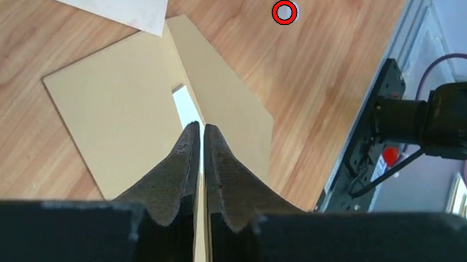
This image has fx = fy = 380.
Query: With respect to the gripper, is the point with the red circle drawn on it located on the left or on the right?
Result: right
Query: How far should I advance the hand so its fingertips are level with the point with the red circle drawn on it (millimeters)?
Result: 228
